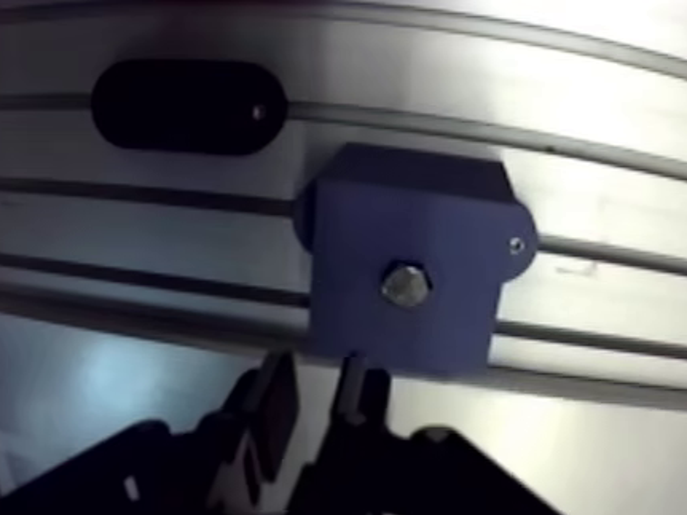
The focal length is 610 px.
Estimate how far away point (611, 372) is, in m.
0.331
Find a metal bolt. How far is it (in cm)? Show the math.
Location: (407, 284)
Edges: (381, 286), (431, 286)
Size in the image = 431 − 381 = 50 px
Real size ≈ 1.9 cm
Depth = focal length × real size ÷ size in the image = 610 × 1.9 ÷ 50 = 23.2 cm
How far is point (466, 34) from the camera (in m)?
0.254
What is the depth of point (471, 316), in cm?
23.8
